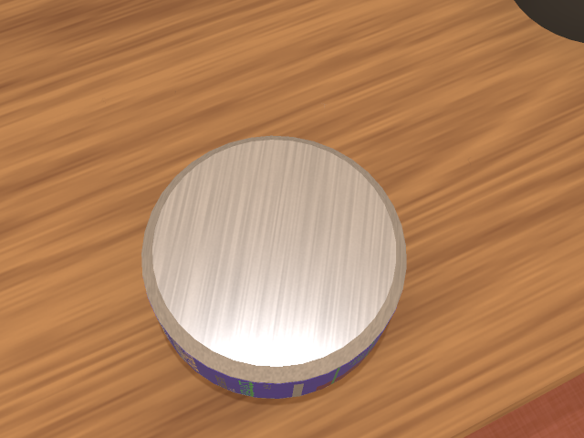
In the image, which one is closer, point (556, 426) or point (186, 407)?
point (186, 407)

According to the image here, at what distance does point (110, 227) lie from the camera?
0.256 m

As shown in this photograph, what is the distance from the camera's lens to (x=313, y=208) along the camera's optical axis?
22.3cm

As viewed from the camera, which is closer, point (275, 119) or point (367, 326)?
point (367, 326)

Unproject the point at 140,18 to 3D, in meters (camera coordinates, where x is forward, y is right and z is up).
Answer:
(0.297, -0.065, 0.086)

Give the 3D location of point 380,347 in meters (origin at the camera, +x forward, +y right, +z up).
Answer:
(0.241, 0.031, -0.045)

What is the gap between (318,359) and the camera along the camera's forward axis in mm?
203

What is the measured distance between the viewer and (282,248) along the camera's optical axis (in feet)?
0.712

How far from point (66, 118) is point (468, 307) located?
6.77 inches

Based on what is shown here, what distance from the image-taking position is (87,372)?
23.4cm

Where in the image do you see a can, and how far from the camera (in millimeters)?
(274,265), 215 millimeters

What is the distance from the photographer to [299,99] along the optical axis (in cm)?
28.2

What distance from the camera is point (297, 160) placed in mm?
230

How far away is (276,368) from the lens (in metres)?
0.202

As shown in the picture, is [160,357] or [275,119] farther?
[275,119]

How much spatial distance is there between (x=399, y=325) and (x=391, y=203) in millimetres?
46

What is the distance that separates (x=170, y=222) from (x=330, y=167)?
0.183 feet
